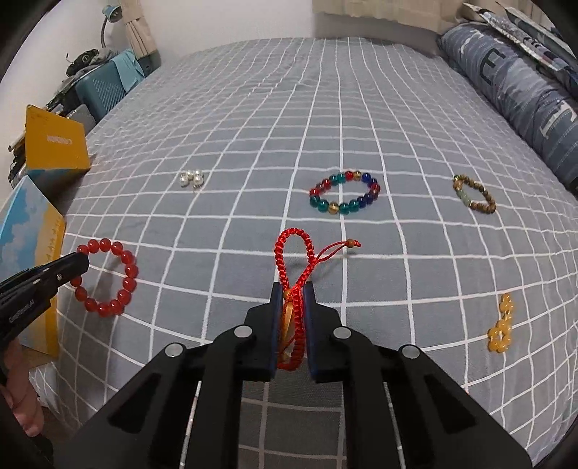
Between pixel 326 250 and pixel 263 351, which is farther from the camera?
pixel 326 250

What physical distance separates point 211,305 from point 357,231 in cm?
13.0

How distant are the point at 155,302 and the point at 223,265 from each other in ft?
0.228

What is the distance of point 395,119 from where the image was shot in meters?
0.319

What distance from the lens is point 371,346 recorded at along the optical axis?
65 millimetres

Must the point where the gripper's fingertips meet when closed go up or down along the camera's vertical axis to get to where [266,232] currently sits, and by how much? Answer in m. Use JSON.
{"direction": "up", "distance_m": 0.039}

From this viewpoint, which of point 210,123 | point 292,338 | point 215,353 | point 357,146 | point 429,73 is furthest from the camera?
point 429,73

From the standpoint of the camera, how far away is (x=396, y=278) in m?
0.153

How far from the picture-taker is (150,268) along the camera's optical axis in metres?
0.171

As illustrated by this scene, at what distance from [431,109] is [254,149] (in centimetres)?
40.2

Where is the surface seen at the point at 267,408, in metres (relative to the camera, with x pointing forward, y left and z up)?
(0.110, 0.018, -0.111)

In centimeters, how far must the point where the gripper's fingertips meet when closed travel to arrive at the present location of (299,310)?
2.0

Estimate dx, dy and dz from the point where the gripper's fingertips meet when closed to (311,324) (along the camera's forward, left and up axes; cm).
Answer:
(-4.8, -0.5, 0.2)

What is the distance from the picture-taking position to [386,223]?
0.601 ft

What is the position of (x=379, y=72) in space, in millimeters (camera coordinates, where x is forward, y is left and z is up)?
(507, -257, 494)

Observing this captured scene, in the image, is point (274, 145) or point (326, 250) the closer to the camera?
point (326, 250)

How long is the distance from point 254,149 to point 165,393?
271 millimetres

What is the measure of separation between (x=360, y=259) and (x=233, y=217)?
11.6 centimetres

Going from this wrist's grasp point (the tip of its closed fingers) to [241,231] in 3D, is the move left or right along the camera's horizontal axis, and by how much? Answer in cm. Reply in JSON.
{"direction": "left", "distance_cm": 4.7}

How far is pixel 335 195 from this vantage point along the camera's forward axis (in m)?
0.208

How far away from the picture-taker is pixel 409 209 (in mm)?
192

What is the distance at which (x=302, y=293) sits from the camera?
113 millimetres

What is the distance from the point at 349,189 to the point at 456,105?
1.682 feet

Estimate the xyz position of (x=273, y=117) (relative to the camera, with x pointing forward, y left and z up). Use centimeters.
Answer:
(32.6, 3.6, 19.2)

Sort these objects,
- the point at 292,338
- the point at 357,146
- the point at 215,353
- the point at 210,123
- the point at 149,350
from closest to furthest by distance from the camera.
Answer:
the point at 215,353 → the point at 292,338 → the point at 149,350 → the point at 357,146 → the point at 210,123

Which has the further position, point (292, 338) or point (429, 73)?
point (429, 73)

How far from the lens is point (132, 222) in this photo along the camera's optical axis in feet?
0.672
